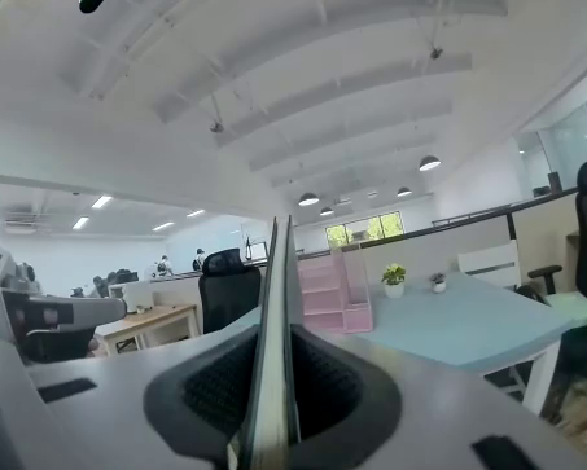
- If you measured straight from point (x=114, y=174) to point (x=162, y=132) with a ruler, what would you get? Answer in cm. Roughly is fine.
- Roughly 112cm.
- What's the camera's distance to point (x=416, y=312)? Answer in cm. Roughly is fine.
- Roughly 61cm.
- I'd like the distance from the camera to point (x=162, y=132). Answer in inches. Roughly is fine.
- Roughly 110in.
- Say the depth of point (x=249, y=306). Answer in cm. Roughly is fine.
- Roughly 116cm.
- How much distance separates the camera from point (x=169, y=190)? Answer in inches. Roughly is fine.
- Roughly 124in.
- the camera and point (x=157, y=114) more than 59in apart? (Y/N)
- Y.
